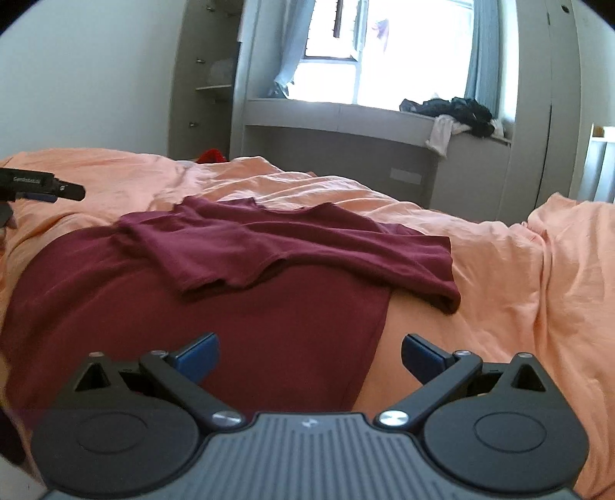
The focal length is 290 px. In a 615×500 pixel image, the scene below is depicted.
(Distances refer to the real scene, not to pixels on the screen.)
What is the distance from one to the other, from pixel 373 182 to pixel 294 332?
2.207 m

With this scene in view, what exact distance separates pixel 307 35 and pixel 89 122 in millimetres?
1761

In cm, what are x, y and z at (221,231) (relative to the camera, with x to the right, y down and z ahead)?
(-9.4, -3.9, 29.3)

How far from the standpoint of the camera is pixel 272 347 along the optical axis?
0.188 metres

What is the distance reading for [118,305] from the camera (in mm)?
196

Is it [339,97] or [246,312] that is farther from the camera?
[339,97]

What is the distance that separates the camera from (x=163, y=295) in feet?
0.685

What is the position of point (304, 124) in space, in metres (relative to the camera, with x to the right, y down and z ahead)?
(-0.040, -0.953, 1.718)

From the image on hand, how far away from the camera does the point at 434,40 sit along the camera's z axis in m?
1.771

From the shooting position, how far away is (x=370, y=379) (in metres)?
0.179

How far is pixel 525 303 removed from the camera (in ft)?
0.936

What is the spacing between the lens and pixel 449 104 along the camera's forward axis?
1.406m

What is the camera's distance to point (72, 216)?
31.5cm

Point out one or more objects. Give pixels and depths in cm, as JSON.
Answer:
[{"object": "dark red garment", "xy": [215, 304], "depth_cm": 20.5}, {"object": "orange bed cover", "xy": [519, 277], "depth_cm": 32.1}]

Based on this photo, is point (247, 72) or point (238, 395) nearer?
point (238, 395)

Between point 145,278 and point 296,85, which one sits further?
point 296,85

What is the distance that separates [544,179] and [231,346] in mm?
2029

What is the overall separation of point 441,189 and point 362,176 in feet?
2.552
